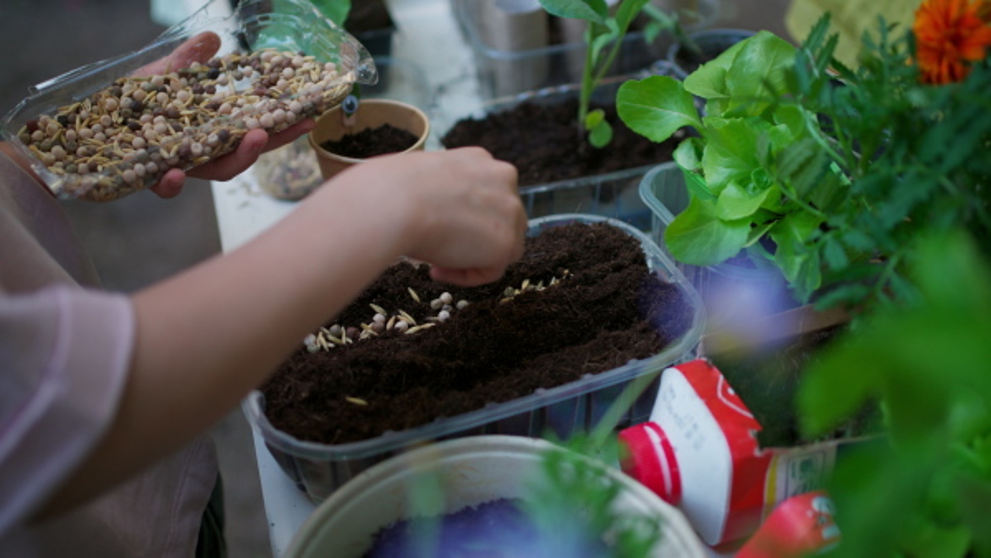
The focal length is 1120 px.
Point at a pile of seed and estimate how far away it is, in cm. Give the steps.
Pixel: (177, 119)
Edges: (38, 159), (349, 76)
Apparent size = sqrt((349 - 38)^2 + (159 - 76)^2) = 322 px
True size ≈ 16.7 cm
Distance = focal length * true size / apparent size = 1120 * 16.7 / 322 = 58.1 cm
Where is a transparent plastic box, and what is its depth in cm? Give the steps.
Pixel: (494, 416)
Edges: (289, 476), (702, 321)
Apparent size = sqrt((702 - 289)^2 + (476 - 321)^2) = 441 px
True size ≈ 19.0 cm
Distance = focal length * true size / apparent size = 1120 * 19.0 / 441 = 48.3 cm
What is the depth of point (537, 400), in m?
0.48
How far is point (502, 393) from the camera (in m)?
0.48
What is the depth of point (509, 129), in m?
0.75
